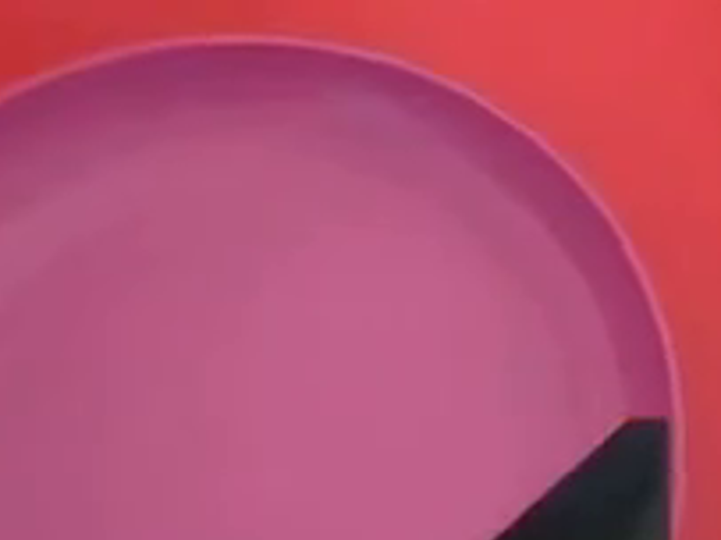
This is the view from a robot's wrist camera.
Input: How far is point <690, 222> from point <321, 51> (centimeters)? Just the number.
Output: 13.5
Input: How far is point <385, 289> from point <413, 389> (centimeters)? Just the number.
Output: 3.4
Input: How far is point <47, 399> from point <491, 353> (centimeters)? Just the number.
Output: 12.7
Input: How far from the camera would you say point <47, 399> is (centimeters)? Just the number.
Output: 36.2
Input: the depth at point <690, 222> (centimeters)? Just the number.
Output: 38.8
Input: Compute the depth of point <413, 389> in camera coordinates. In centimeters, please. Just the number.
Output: 35.9
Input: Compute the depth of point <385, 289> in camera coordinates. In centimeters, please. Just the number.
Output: 37.2
